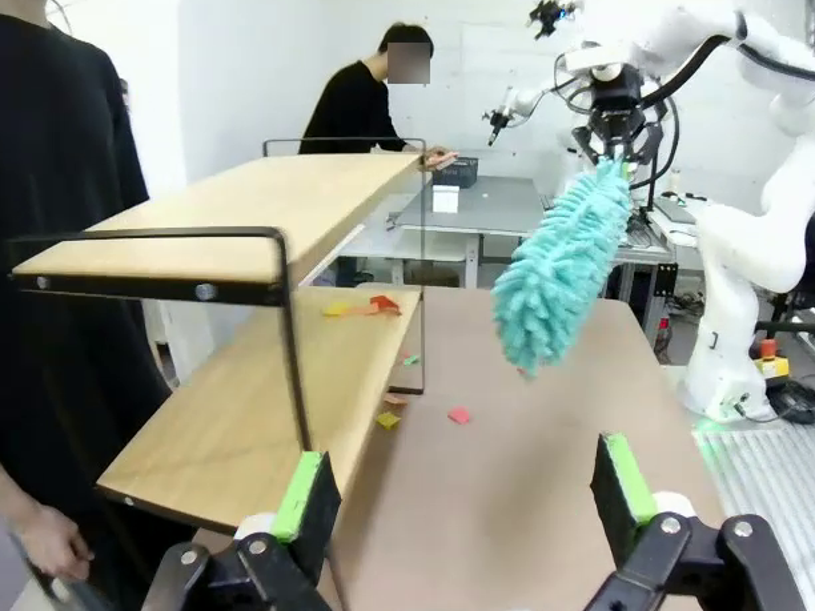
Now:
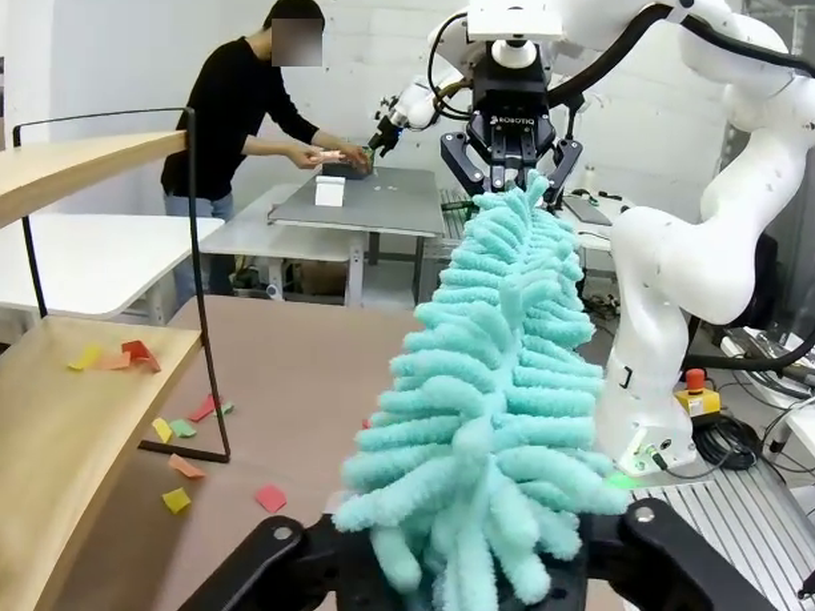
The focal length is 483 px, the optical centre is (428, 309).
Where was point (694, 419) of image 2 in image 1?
[767, 380]
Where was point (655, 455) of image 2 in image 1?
[736, 405]
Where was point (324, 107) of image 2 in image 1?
[423, 119]
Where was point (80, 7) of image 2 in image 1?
[199, 33]
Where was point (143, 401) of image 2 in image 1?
[398, 332]
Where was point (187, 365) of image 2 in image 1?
[415, 312]
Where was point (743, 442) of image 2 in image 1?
[810, 402]
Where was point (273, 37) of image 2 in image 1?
[389, 60]
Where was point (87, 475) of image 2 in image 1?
[377, 370]
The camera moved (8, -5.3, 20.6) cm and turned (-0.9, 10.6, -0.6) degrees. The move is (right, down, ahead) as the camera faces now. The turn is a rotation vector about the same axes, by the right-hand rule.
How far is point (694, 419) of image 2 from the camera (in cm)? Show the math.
Same point in image 1: (767, 380)
Lens distortion: too large to triangulate
Depth by eye ≈ 77.0 cm
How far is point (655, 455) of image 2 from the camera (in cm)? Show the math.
Same point in image 1: (736, 405)
Lens distortion: too large to triangulate
Depth by eye ≈ 67.5 cm
